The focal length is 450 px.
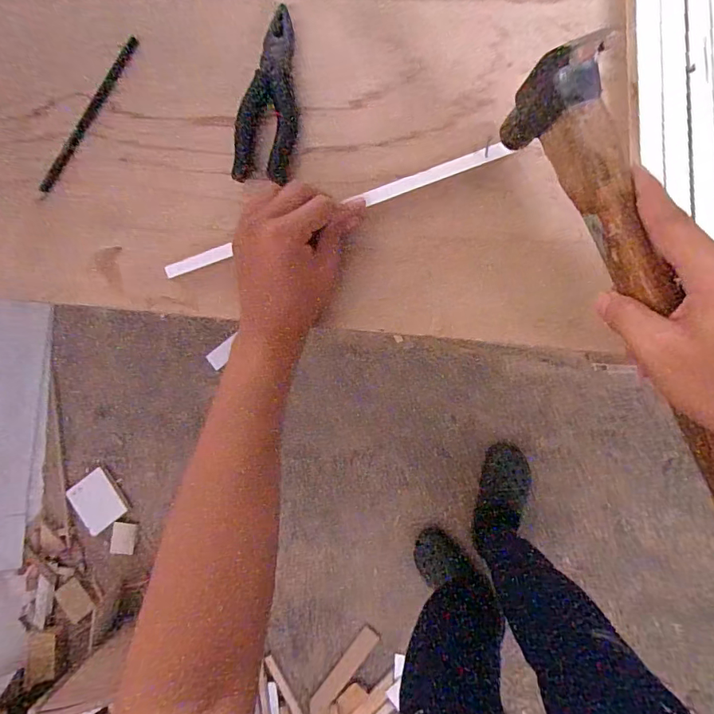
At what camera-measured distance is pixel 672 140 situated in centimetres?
33.1

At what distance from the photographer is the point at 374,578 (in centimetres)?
109.0

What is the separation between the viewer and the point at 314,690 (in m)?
1.07

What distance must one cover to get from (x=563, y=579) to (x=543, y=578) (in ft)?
0.11

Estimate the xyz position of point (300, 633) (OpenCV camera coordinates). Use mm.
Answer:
(-135, 662, 1080)

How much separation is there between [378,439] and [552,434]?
40.7cm

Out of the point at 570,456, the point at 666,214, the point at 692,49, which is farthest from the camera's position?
the point at 570,456

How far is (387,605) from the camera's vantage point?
1081 mm

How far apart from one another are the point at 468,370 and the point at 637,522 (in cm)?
50.7

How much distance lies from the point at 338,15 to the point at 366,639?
1187 millimetres

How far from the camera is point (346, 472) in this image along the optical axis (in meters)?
1.11

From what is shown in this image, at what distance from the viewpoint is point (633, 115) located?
0.34 m

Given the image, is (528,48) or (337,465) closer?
(528,48)

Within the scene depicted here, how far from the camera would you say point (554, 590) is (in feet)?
2.50

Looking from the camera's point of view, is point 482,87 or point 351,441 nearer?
point 482,87

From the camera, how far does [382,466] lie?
43.54 inches

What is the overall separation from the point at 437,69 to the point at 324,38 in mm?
97

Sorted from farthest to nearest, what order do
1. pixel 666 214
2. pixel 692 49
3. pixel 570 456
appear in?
pixel 570 456
pixel 692 49
pixel 666 214

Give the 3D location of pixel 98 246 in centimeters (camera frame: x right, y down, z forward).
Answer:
(-22.2, -9.5, 38.7)

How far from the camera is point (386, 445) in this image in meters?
1.11

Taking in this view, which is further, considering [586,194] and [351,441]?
[351,441]

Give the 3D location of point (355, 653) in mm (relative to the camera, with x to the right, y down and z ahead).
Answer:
(-3, 707, 1076)

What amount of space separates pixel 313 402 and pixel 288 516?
28.4 cm
